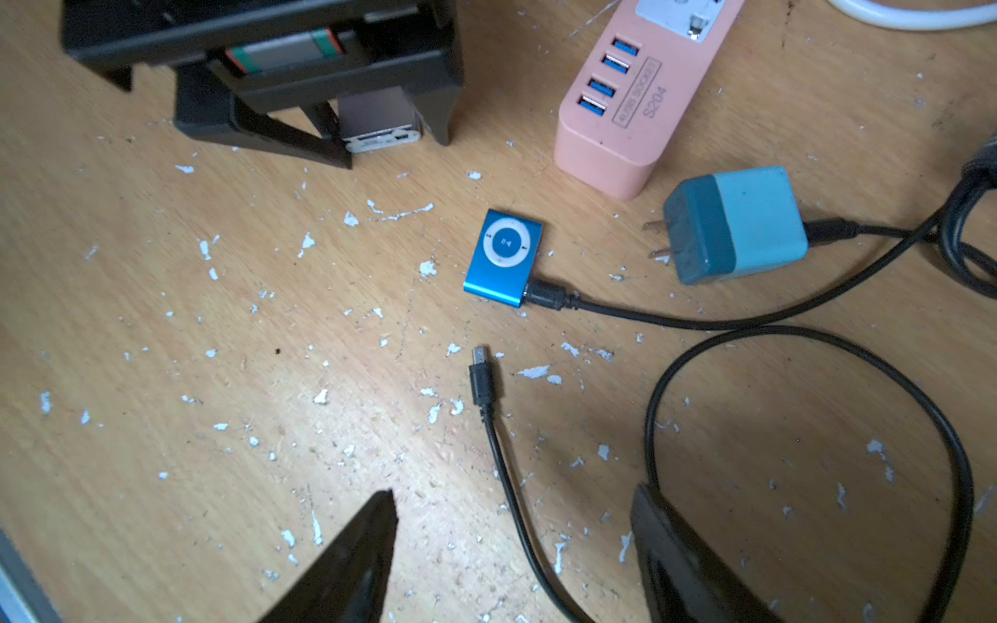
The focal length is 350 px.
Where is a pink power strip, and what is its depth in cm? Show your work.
Location: (631, 92)
Opposite edges: (592, 52), (688, 104)
Apparent size = √((688 − 592)² + (104 − 52)²) = 109 px
Physical size ≈ 4.7 cm
Distance = focal length × physical size ÷ apparent size = 350 × 4.7 ÷ 109 = 15.1 cm
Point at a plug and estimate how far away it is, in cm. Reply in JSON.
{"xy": [732, 221], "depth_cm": 14.4}
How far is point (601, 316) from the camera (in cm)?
16.9
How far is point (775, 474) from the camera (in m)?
0.153
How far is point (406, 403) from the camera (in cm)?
17.0
